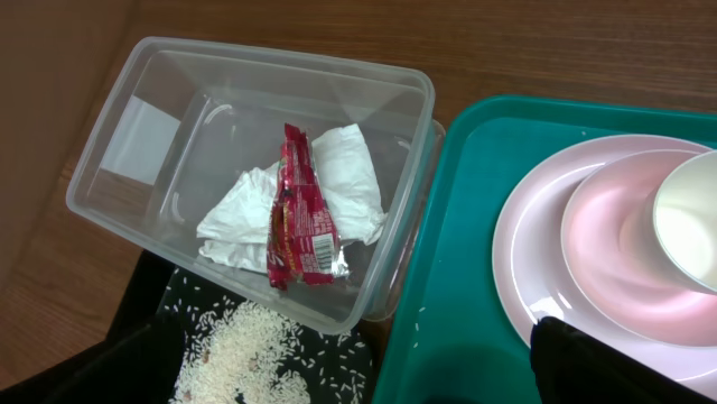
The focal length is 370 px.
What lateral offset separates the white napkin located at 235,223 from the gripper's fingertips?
4.2 inches left
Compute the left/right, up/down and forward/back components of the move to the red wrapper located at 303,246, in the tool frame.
1.8 inches left; 3.6 inches down; 7.2 inches forward
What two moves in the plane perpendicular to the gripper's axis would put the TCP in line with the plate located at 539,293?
5.4 inches right; 4.3 inches down
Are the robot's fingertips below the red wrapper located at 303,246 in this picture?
yes
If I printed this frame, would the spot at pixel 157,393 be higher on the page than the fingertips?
no
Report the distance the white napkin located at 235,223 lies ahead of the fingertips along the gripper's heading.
~8.0 inches
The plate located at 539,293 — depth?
~10.8 inches
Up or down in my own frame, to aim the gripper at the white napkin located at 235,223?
down
